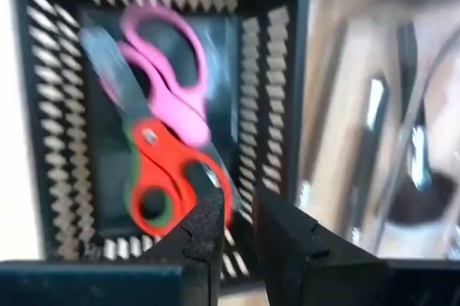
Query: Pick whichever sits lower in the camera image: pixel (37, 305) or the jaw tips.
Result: Pixel (37, 305) is lower in the camera image.
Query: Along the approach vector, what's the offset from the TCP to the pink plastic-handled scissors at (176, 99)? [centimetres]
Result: Still 5.7 centimetres.
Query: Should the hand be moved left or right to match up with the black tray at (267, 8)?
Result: The answer is right.
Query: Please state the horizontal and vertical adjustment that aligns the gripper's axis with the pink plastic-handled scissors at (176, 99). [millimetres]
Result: Go 29 millimetres left and 27 millimetres up.
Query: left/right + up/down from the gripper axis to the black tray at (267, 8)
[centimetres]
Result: It's 1.6 centimetres right and 7.1 centimetres up in the gripper's frame.
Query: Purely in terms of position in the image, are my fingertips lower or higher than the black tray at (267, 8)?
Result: The fingertips are lower in the image.
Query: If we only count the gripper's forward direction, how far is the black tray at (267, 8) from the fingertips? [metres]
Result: About 0.054 metres.
